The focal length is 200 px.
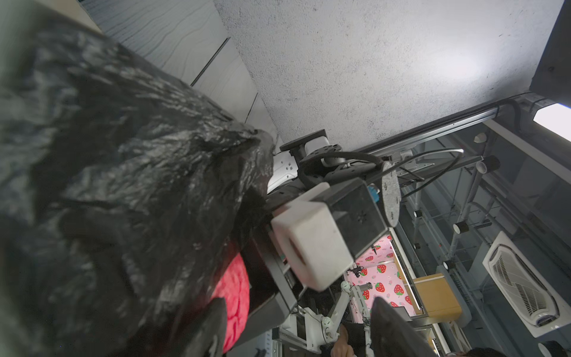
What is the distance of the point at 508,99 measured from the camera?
57.1 centimetres

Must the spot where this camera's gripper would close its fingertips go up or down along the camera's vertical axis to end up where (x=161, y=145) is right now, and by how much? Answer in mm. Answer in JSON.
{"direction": "up", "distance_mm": 63}

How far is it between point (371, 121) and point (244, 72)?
415 mm

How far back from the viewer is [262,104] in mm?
628

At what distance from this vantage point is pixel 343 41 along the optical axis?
20.14 inches

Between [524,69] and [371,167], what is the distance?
71.9 cm

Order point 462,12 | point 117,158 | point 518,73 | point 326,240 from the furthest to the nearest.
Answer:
point 518,73, point 462,12, point 326,240, point 117,158

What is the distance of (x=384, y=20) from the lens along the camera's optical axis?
48.0 centimetres

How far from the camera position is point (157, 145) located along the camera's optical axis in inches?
2.56

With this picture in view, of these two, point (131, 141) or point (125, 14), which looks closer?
point (131, 141)

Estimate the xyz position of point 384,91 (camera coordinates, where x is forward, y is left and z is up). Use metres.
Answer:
(0.586, -0.274, 0.260)

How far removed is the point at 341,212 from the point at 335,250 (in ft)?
0.05

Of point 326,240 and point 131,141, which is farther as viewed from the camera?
point 326,240

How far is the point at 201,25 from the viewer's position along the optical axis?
47.2cm

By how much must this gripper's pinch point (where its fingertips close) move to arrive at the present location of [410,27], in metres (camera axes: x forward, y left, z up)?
(0.394, -0.293, 0.414)

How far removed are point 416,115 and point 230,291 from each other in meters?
0.72

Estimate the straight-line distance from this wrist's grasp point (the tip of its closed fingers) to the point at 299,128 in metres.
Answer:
0.62

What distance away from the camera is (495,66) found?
1.749ft

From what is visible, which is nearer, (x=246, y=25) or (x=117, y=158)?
(x=117, y=158)

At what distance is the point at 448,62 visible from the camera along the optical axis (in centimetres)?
53.2

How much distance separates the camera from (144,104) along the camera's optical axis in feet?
0.20

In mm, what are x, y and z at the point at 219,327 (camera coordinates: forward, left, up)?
(88, 32, -58)

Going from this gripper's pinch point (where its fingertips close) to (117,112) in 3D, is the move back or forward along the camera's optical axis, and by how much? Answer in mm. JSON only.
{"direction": "back", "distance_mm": 39}

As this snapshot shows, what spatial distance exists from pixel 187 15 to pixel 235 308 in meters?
0.58

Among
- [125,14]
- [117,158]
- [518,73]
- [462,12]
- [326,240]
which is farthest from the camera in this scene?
[518,73]

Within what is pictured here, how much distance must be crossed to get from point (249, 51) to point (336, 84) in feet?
0.83

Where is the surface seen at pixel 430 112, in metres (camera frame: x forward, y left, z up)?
(0.616, -0.431, 0.213)
